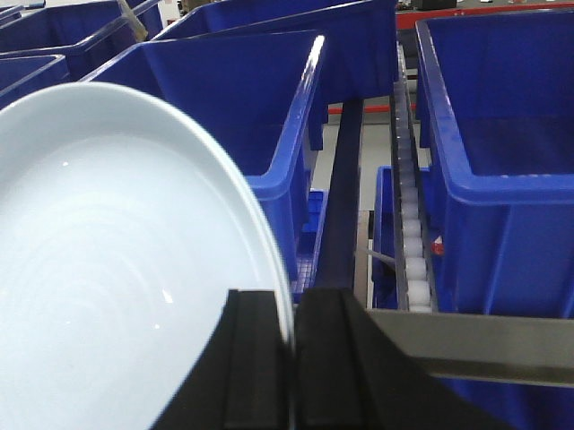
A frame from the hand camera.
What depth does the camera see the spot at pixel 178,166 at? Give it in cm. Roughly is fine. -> The spot at pixel 178,166 sits about 15 cm away.
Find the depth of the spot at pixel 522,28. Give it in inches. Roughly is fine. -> 26 in.
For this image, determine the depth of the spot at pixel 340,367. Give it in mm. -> I'd say 85 mm.
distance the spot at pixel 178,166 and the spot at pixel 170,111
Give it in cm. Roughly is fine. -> Just about 2 cm.
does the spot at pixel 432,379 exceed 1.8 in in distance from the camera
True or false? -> true
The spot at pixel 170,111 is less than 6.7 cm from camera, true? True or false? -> false
